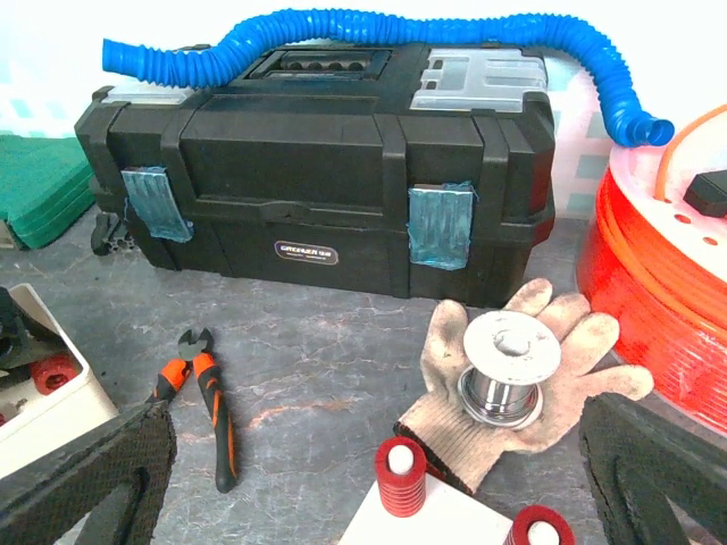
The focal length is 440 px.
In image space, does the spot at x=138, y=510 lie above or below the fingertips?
below
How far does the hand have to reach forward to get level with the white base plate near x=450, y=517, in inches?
roughly 4.1 in
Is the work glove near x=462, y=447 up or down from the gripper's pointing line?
down
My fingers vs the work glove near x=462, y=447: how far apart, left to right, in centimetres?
right: 6.7 cm
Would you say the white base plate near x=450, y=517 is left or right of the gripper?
right
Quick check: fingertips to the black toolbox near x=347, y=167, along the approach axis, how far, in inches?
roughly 10.0 in
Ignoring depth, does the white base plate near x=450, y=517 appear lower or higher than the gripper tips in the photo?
lower
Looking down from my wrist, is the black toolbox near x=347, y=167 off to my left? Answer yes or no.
yes
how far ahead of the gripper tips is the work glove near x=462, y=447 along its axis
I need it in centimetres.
roughly 14.7 cm
